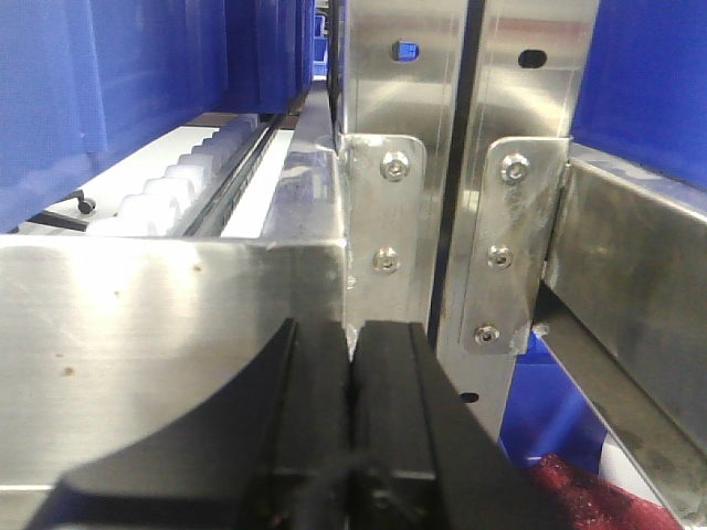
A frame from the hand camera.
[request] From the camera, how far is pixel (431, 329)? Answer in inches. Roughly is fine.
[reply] Approximately 12 in.
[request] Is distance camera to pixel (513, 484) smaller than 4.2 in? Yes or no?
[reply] Yes.
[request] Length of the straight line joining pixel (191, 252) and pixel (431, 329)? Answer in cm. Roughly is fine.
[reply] Approximately 21 cm.
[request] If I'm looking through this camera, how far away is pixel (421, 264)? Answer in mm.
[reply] Approximately 281 mm.
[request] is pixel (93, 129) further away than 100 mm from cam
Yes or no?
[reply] Yes.
